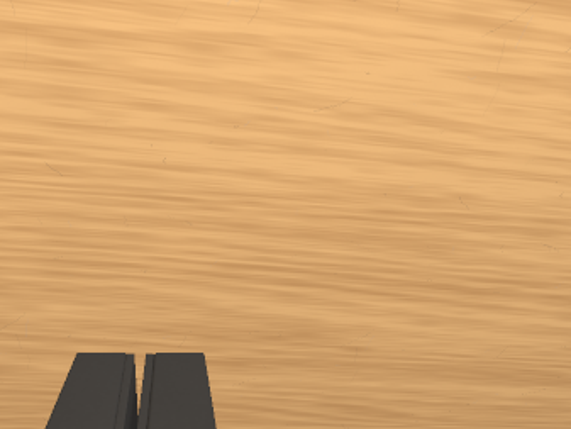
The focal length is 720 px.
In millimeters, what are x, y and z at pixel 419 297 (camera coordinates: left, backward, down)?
(-80, -445, 50)

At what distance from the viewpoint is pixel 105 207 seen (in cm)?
36.1

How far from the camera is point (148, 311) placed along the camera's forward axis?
16.35 inches

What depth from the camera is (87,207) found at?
35.9 cm

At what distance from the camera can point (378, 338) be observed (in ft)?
1.525

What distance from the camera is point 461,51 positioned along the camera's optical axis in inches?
13.30

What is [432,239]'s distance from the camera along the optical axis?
414 mm

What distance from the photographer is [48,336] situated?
41.6 cm

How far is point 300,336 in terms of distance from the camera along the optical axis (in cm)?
45.2

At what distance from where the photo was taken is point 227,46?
1.036ft
